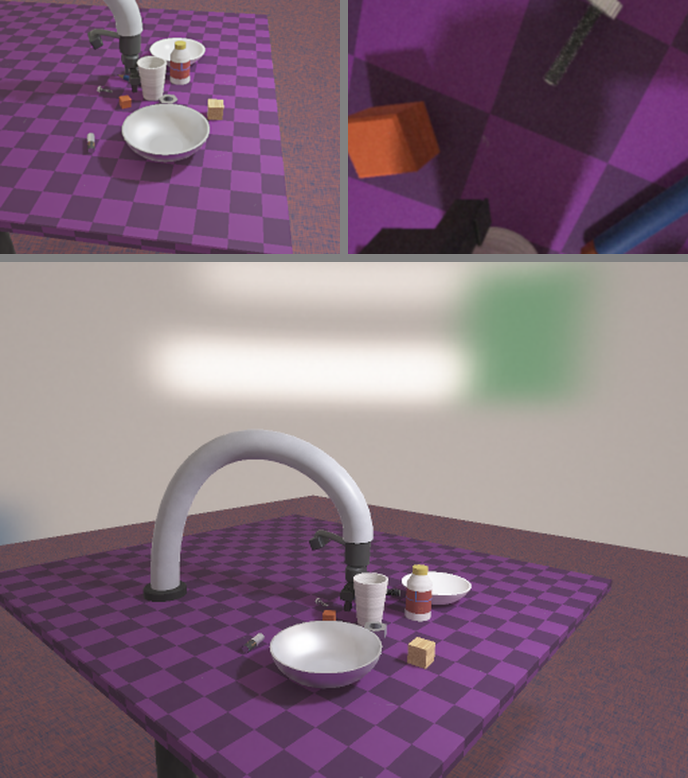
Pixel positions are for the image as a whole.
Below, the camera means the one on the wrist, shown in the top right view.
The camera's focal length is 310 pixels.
The block at pixel (389, 138) lies at roughly 125 mm from the camera.
Relative to the camera, the bolt at pixel (596, 8) sits at a depth of 108 mm.
Measured point to point, the block at pixel (389, 138) and the marker at pixel (660, 211) are 110 mm apart.
The camera sees pixel (675, 44) at a depth of 113 mm.
Looking through the camera, the marker at pixel (660, 211) is about 122 mm away.
The camera depth at pixel (375, 115) is 127 mm.
The camera depth at pixel (525, 9) is 123 mm.
